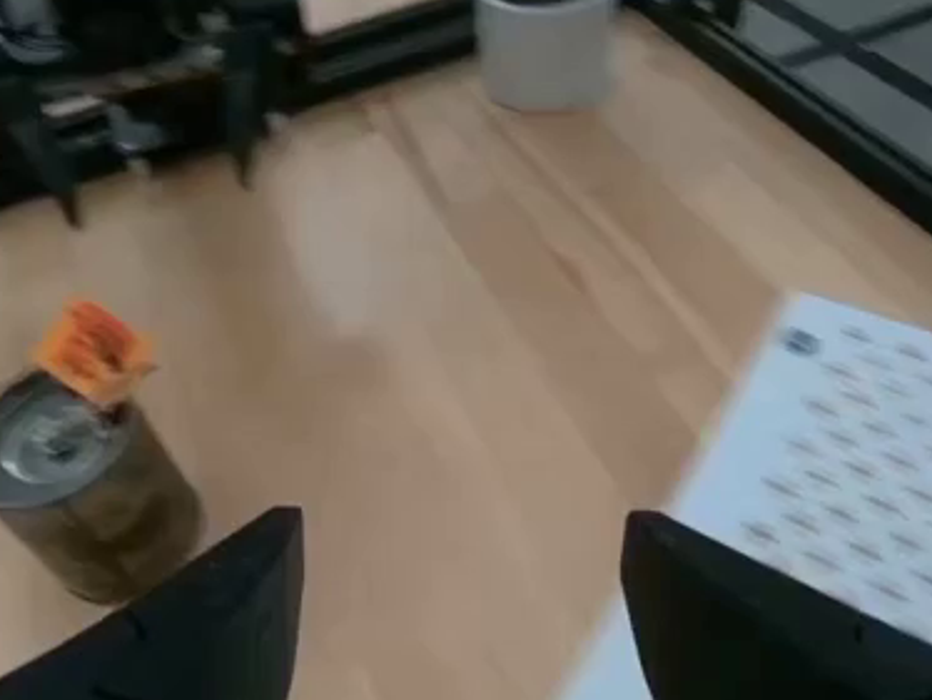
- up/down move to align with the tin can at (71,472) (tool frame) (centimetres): 8.2 down
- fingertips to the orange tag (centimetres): 27.8
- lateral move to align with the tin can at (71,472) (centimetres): 14.1 left
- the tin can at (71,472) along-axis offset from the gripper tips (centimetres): 19.5
